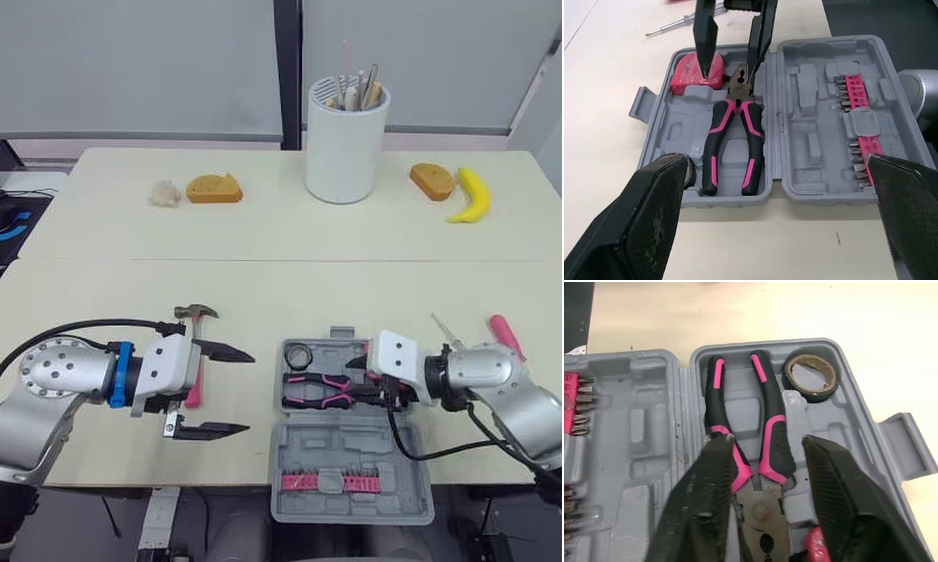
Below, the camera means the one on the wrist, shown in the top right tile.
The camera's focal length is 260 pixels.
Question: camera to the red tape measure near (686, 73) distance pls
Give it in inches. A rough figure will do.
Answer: 11

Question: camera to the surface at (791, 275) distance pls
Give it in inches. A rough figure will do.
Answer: 7

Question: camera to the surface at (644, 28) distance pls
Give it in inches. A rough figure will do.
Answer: 15

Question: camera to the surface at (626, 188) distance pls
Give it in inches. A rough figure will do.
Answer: 3

